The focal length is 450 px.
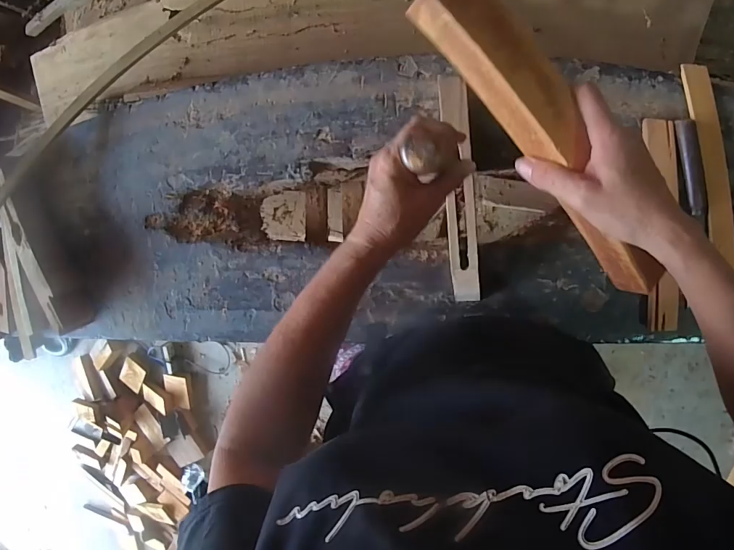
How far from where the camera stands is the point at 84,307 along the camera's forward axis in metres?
0.71

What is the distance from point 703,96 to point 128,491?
7.267 ft

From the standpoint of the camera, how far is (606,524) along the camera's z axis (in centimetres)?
15.4

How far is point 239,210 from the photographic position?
661mm

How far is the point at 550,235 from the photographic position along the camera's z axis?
0.56 metres

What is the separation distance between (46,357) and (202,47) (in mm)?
1489

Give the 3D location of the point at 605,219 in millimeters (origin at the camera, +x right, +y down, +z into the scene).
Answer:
(158, -41, 268)

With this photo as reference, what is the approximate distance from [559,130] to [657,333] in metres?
0.40

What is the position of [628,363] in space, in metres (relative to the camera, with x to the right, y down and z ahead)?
(0.808, 0.266, 1.199)

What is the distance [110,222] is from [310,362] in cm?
53.8

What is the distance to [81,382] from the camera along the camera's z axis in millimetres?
1501

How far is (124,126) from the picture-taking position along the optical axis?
0.65 meters

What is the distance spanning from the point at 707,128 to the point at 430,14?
17.92 inches

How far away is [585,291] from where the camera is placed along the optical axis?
54.0 centimetres

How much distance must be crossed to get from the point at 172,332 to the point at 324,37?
0.69 m

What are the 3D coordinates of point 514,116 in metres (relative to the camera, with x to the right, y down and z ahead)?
(0.099, -0.115, 0.290)

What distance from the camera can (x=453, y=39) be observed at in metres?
0.27

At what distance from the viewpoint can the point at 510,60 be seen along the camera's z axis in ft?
0.88
